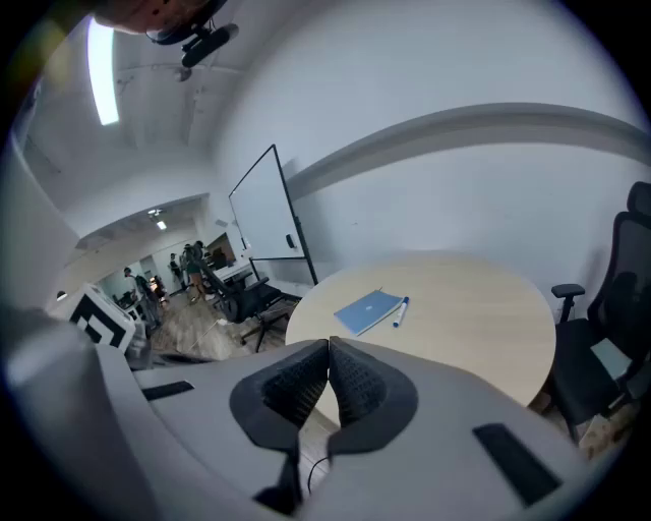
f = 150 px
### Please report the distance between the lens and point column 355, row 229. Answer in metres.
1.252 metres

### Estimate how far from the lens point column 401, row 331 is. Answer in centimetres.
40.8 centimetres

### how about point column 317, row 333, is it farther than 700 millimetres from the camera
no

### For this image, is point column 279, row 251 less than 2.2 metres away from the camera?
yes

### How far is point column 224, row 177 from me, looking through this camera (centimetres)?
237.3 centimetres

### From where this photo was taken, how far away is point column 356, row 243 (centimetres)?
129.8 centimetres

